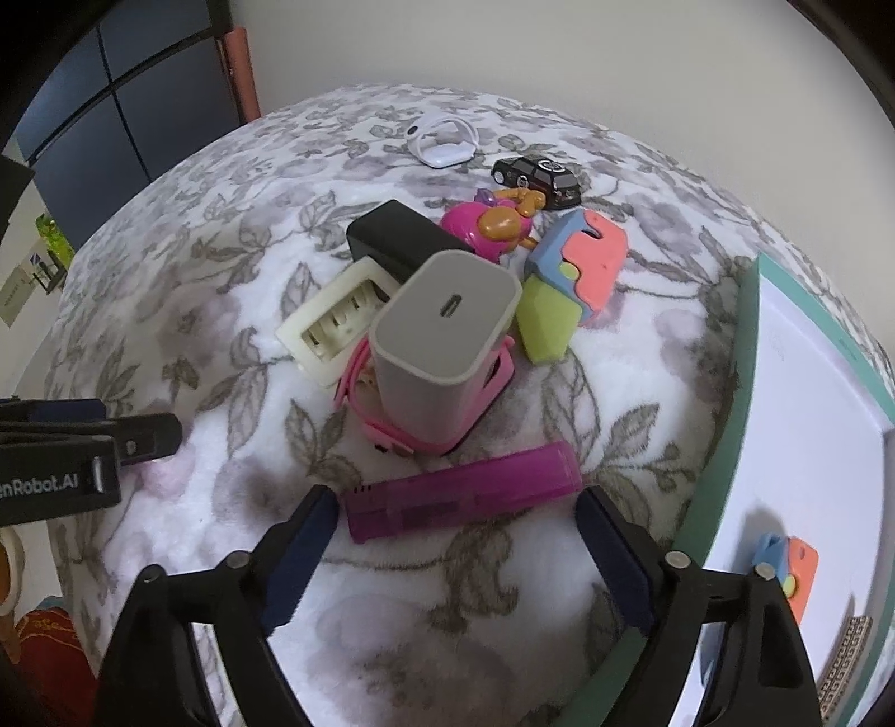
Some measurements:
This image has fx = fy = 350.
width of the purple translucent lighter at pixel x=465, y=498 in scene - 20 millimeters
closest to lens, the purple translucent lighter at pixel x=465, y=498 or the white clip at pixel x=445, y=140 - The purple translucent lighter
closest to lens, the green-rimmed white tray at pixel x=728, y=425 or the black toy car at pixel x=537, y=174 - The green-rimmed white tray
